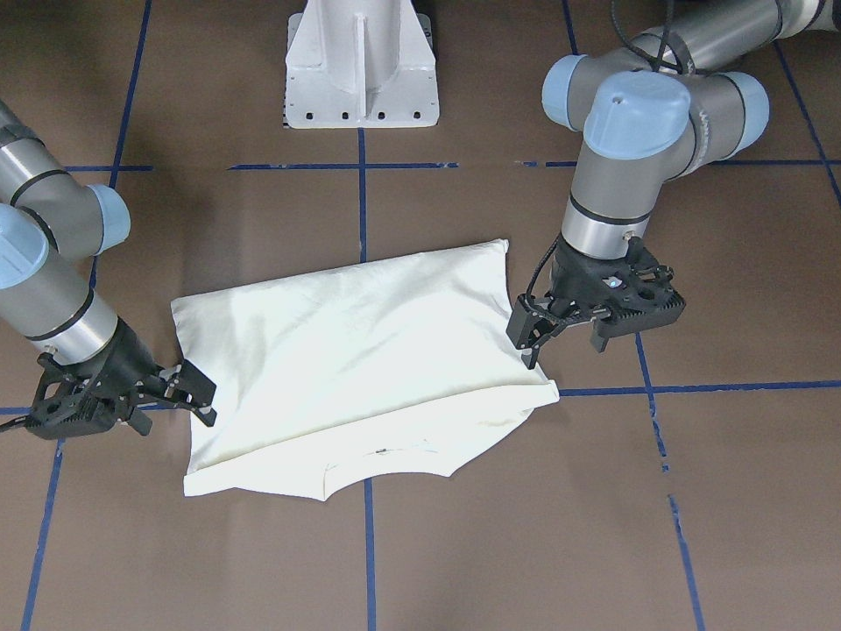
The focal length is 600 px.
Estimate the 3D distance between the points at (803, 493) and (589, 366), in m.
0.321
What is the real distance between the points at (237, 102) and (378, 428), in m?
0.629
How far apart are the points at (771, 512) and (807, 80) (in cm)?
82.2
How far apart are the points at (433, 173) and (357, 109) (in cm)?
16.8
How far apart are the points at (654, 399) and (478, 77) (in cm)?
63.3
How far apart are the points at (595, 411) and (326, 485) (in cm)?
38.2
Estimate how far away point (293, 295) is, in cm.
87.3
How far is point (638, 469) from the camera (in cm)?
81.0
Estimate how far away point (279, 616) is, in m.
0.720
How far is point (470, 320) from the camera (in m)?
0.861
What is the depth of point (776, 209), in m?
1.007
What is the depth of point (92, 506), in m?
0.759
